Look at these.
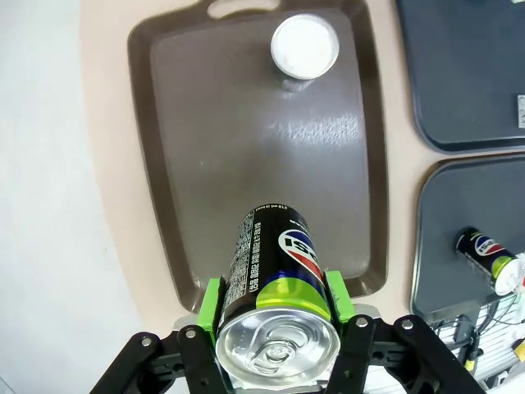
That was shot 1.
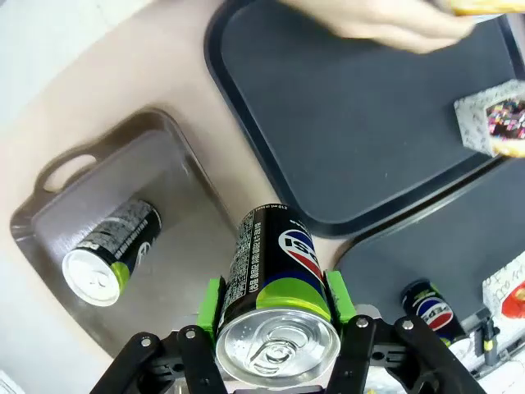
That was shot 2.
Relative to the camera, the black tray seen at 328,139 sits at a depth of 27.5cm.
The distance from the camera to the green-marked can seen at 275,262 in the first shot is 12.5cm.
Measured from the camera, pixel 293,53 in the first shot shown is 20.5cm away.
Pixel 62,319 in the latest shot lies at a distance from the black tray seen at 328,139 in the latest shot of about 46.5cm.
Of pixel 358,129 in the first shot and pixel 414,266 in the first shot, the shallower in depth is pixel 358,129 in the first shot.
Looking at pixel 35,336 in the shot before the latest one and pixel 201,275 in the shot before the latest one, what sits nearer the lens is pixel 201,275 in the shot before the latest one.
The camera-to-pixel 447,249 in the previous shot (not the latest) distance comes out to 39.2cm.
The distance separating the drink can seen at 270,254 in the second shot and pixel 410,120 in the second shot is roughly 22.8cm.
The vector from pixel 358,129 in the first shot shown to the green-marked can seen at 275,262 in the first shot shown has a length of 26.6cm.
